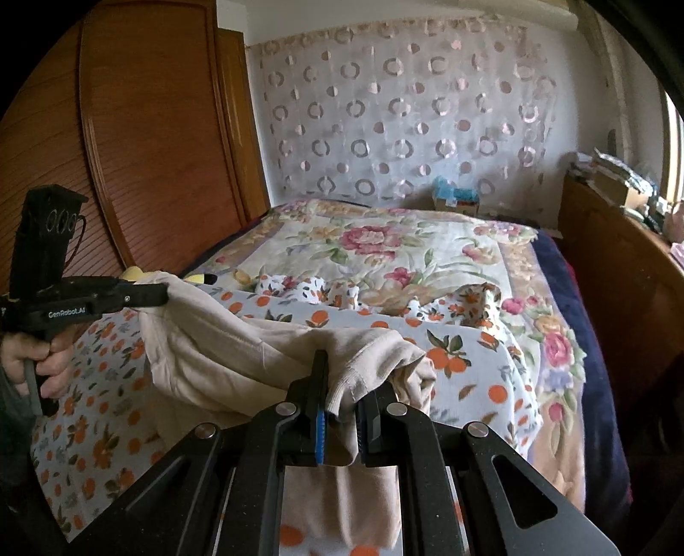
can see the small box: Y
